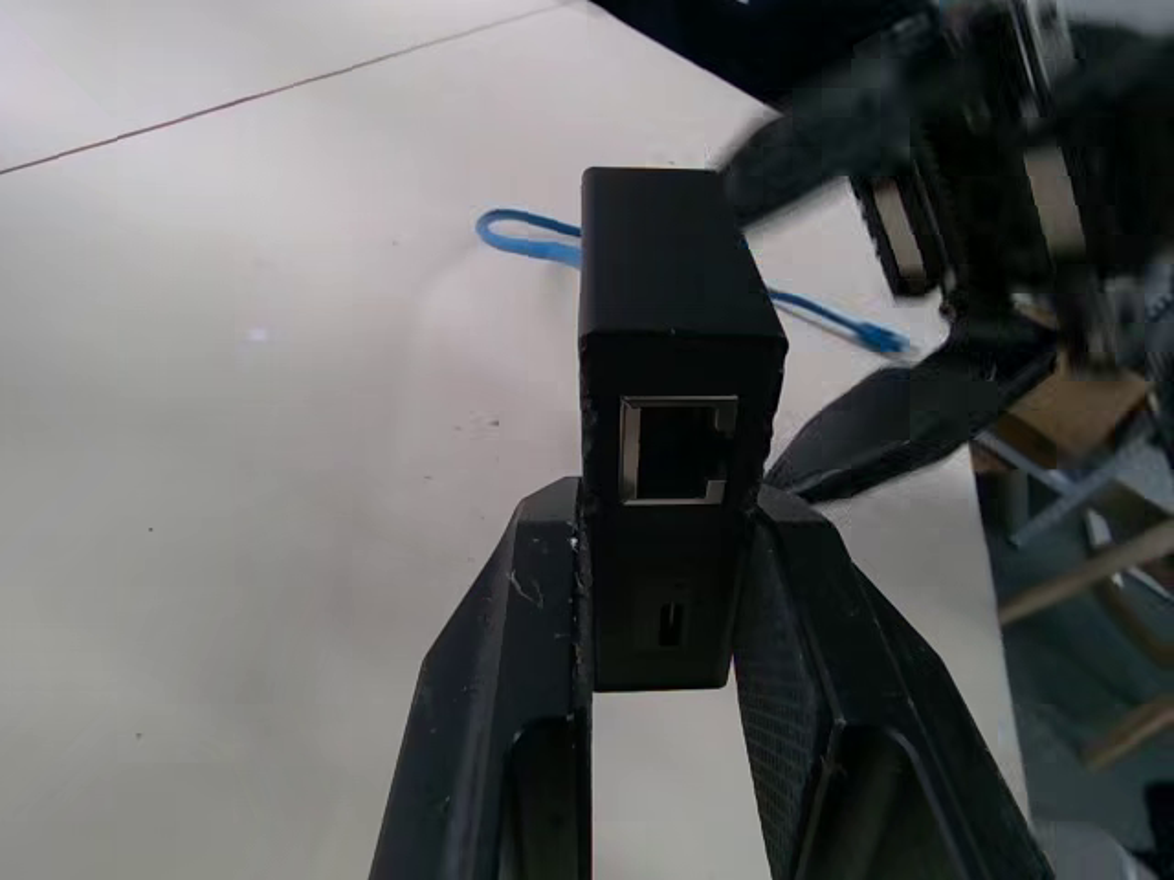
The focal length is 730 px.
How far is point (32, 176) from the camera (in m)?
0.244
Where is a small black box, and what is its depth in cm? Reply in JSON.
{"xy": [683, 343], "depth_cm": 7.3}
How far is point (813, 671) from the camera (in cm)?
6.3
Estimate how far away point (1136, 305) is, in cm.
13.2
